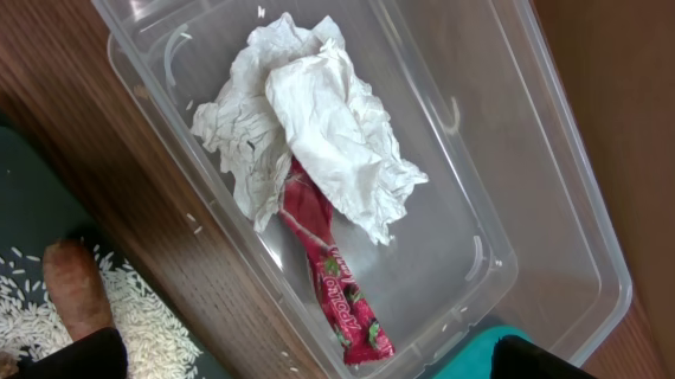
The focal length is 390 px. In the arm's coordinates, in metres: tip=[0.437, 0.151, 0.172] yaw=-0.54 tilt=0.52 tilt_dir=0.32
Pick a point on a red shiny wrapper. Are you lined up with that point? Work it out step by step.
Red shiny wrapper: pixel (338, 284)
Spot straight below the gripper: (221, 247)
Gap right in the picture ≈ 0.057 m
Gap up in the picture ≈ -0.015 m
Picture right, in the arm's axes = (cos(yaw), sin(yaw)) = (cos(-0.54), sin(-0.54)) = (0.858, -0.514)
Picture up, in the arm's axes = (-sin(yaw), cos(yaw)) = (0.514, 0.858)
Move = gap right × picture right + gap up × picture up = 0.057 × (0.858, -0.514) + (-0.015) × (0.514, 0.858) = (0.041, -0.042) m
Target = tip + move = (0.437, 0.151) + (0.041, -0.042) = (0.478, 0.109) m
Distance to move = √(0.041² + (-0.042)²) = 0.059 m
Lined up (within 0.02 m)? 0.059 ≥ 0.02, so no
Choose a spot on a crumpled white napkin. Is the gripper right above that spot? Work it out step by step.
Crumpled white napkin: pixel (309, 119)
Spot straight below the gripper: (221, 247)
Gap right in the picture ≈ 0.045 m
Gap up in the picture ≈ 0.081 m
Picture right, in the arm's axes = (cos(yaw), sin(yaw)) = (cos(-0.54), sin(-0.54)) = (0.858, -0.514)
Picture up, in the arm's axes = (-sin(yaw), cos(yaw)) = (0.514, 0.858)
Move = gap right × picture right + gap up × picture up = 0.045 × (0.858, -0.514) + 0.081 × (0.514, 0.858) = (0.080, 0.046) m
Target = tip + move = (0.437, 0.151) + (0.080, 0.046) = (0.517, 0.197) m
Distance to move = √(0.080² + 0.046²) = 0.092 m
Lined up (within 0.02 m)? 0.092 ≥ 0.02, so no
